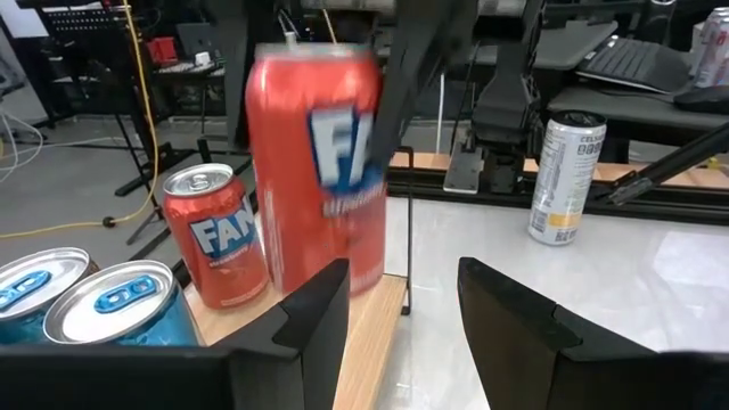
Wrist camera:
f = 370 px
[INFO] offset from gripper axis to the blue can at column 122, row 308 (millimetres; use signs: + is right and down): (-116, +39)
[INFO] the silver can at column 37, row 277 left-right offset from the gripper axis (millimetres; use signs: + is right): -172
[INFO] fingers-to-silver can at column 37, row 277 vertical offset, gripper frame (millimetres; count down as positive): +37
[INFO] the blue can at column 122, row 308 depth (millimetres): 158
